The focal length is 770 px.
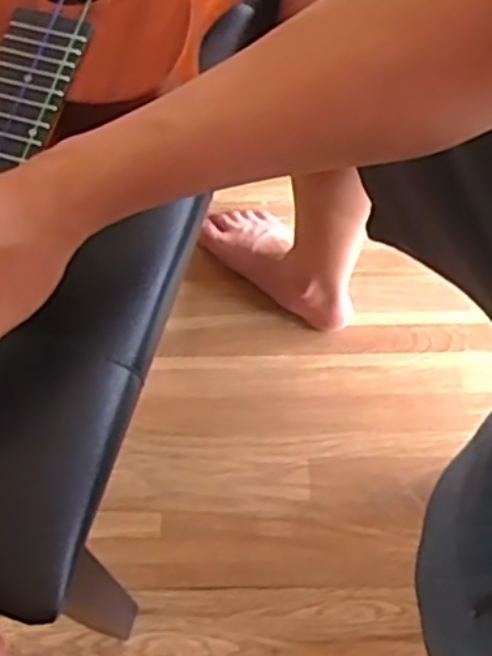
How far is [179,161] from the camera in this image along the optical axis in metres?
0.345

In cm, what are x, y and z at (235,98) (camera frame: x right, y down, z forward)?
(-0.5, -10.1, 34.0)

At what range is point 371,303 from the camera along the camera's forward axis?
1007 mm

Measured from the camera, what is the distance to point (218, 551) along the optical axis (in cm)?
86.0

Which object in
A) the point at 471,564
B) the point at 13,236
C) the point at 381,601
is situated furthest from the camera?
the point at 381,601

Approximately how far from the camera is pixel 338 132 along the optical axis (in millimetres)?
348

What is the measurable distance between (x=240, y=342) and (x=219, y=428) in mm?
119

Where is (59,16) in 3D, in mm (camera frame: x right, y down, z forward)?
(-106, -175, 432)

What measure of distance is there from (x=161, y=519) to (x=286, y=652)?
0.646 feet

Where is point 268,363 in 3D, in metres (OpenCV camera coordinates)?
(0.027, 0.045, 0.959)

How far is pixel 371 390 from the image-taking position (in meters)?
0.944

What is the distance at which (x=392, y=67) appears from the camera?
0.335m

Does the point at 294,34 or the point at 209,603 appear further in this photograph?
the point at 209,603

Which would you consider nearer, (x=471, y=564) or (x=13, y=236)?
(x=13, y=236)

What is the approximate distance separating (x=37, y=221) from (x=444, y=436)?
687 mm

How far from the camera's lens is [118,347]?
434 mm

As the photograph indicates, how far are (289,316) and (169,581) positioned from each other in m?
0.357

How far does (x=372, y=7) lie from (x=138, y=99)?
0.144 meters

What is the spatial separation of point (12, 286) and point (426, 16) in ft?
0.698

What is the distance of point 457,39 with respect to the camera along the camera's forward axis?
0.330 meters

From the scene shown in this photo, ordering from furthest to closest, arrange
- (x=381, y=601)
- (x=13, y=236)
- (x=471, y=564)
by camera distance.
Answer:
1. (x=381, y=601)
2. (x=471, y=564)
3. (x=13, y=236)

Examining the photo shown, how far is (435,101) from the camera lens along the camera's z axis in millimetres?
344
